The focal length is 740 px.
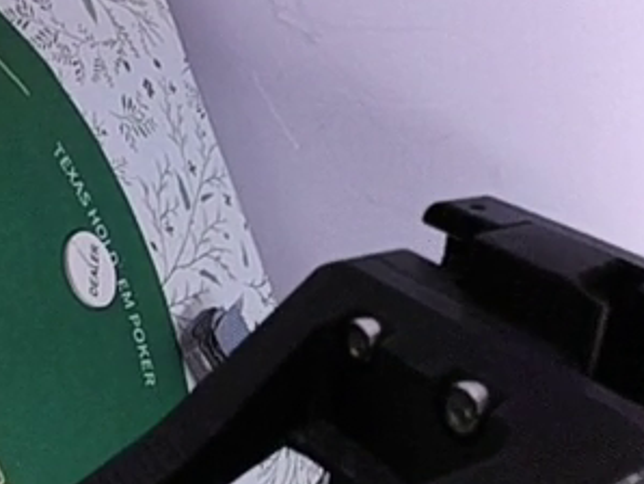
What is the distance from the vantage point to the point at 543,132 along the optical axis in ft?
2.23

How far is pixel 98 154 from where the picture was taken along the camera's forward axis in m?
0.48

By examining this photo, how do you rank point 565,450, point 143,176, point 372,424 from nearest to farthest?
point 565,450 → point 372,424 → point 143,176

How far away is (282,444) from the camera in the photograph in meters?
0.11

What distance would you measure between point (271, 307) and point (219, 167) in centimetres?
14.1

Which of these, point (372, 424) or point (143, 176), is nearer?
point (372, 424)

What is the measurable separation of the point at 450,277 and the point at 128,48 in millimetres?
502

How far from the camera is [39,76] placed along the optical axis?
437 millimetres

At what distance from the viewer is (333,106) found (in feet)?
2.37

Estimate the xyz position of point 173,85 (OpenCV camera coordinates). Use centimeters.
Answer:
(-13.0, -13.9, 63.5)

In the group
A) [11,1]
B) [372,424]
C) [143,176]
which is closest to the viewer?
[372,424]

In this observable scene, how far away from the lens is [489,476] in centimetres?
8.4

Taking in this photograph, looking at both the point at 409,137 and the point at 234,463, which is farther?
the point at 409,137

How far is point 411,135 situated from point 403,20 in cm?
11.2

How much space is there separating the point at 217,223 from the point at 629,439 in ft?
1.87

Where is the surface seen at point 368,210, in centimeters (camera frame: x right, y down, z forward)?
(4.6, -3.1, 73.7)

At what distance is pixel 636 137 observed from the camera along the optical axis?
66.1 centimetres

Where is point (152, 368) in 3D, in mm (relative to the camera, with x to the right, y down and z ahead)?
(-110, 82, 466)

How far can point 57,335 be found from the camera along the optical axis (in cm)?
38.3

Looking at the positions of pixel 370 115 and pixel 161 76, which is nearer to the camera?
pixel 161 76

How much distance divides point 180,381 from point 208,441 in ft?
1.35

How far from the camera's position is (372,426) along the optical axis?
0.11m

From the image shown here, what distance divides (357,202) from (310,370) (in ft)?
2.06
